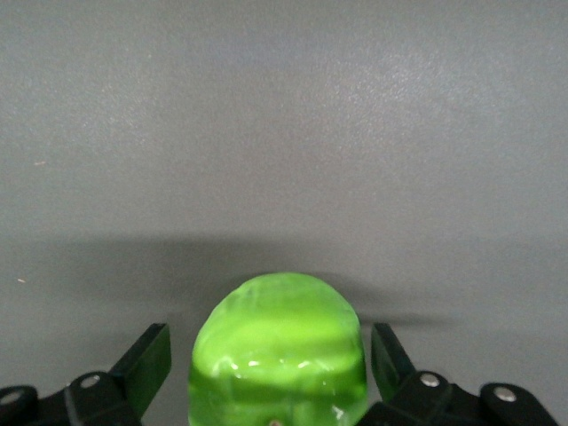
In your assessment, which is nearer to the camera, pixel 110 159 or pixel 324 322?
pixel 324 322

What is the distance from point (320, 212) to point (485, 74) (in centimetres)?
10.5

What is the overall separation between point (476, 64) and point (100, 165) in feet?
0.635

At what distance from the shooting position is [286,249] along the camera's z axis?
6.91 inches

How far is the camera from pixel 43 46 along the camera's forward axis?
16.9cm

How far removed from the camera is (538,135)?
16.9 centimetres

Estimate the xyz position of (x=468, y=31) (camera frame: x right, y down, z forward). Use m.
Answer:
(0.088, -0.089, 0.165)

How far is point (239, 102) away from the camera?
6.69 inches

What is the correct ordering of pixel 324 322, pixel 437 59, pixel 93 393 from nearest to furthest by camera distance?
pixel 93 393 < pixel 324 322 < pixel 437 59

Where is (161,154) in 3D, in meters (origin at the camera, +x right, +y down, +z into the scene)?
(-0.063, -0.030, 0.173)

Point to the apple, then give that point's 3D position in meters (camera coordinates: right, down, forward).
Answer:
(276, 354), at (-0.003, 0.047, 0.115)

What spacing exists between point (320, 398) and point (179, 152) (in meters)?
0.127

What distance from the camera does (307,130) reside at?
170 millimetres

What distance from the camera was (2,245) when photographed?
0.178 meters

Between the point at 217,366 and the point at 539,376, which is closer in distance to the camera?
the point at 217,366

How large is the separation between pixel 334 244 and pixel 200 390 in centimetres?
9.0

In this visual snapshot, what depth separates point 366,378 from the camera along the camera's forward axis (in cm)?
12.9

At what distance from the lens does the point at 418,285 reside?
0.176 m
